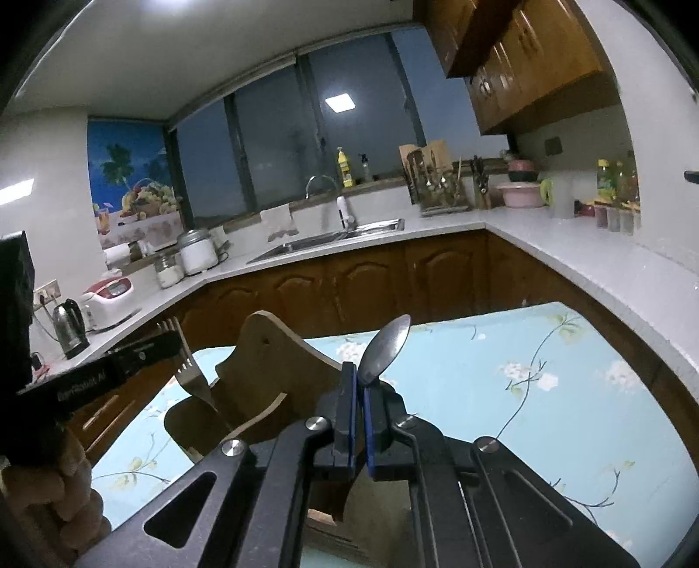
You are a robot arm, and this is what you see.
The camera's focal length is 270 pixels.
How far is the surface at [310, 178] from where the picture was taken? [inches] Approx. 67.1 in.
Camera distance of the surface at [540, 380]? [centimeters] Approx. 25.6 cm.
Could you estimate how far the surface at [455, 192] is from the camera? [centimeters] Approx. 129.5 cm.
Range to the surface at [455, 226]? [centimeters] Approx. 101.8 cm.
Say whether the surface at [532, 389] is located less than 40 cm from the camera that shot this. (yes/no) Yes.
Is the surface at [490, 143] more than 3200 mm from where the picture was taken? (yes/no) No.
